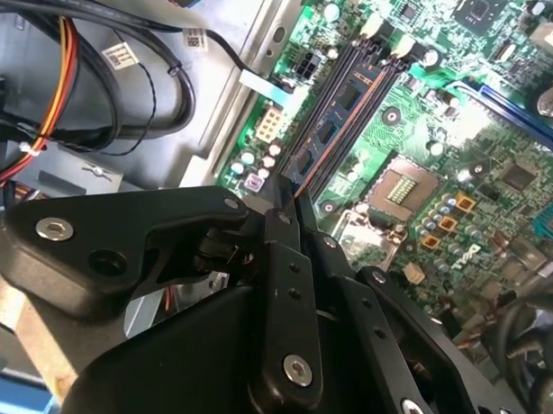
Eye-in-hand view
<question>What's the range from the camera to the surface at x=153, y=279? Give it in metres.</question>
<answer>0.09 metres.</answer>
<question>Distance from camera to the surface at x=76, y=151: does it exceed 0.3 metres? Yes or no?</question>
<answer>No</answer>
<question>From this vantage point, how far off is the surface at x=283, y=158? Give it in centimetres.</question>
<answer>Estimated at 23 centimetres.</answer>
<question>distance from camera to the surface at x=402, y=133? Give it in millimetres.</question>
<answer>I'd say 234 millimetres.</answer>
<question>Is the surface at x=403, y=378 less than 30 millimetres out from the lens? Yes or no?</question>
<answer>No</answer>
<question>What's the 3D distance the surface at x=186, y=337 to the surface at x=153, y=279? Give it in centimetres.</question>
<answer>Around 3 centimetres.</answer>
